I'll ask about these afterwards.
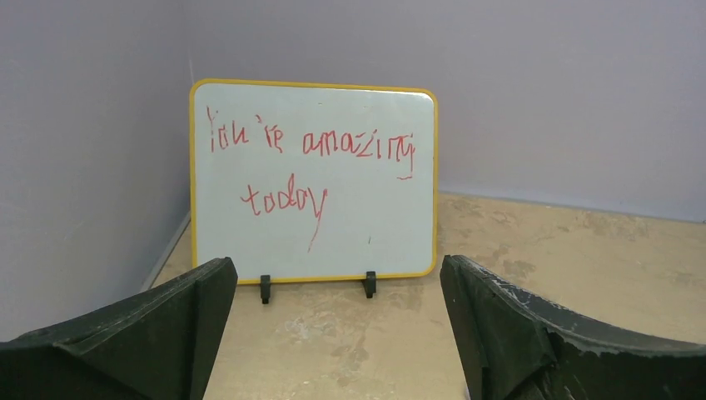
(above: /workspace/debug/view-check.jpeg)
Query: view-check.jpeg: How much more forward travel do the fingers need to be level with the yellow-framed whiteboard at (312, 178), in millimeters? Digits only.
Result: 283
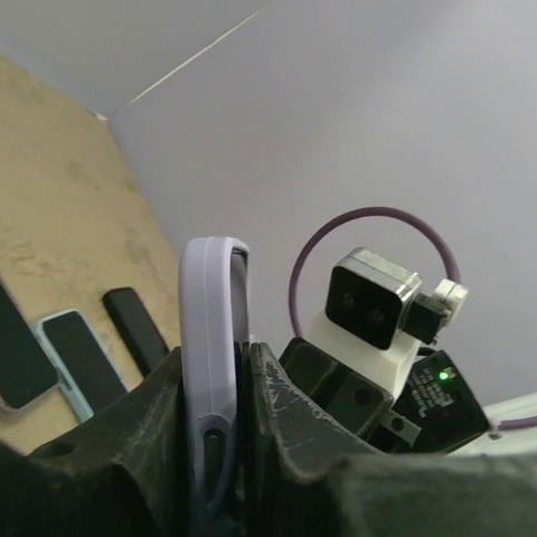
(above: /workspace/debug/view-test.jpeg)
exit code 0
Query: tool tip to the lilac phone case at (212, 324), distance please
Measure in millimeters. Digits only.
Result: 44
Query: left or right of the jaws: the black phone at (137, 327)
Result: left
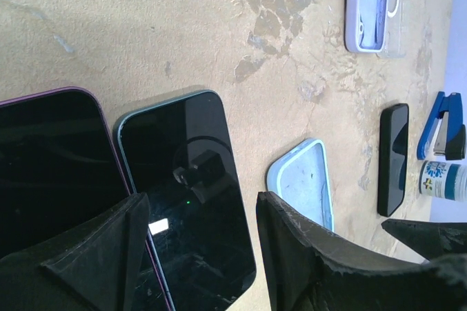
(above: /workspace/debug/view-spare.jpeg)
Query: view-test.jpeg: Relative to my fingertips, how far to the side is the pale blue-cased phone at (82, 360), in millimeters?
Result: left 135
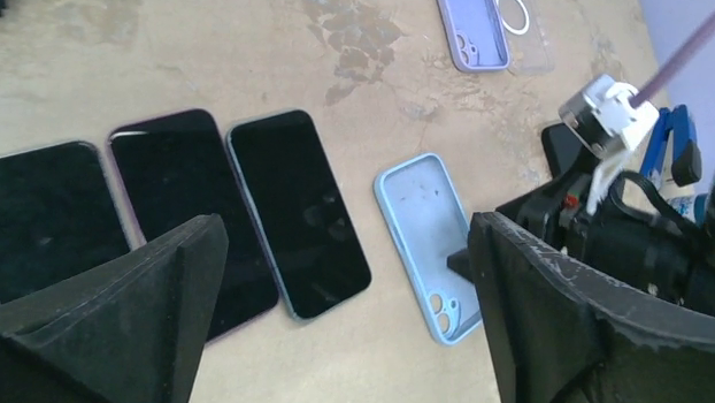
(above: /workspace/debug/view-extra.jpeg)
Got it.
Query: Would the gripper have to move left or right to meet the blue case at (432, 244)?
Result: right
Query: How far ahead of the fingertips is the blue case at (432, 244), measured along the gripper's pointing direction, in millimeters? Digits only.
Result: 137
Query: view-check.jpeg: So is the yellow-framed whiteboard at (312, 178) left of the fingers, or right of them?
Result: left
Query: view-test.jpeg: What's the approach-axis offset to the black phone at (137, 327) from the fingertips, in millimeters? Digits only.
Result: 239
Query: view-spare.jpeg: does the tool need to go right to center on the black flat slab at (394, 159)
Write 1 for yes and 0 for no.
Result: 1
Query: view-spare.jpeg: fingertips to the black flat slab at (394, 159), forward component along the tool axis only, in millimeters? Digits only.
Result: 169
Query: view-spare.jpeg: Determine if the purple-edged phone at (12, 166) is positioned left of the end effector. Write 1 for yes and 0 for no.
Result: 1
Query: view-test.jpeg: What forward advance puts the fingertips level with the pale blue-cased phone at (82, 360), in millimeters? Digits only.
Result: 143
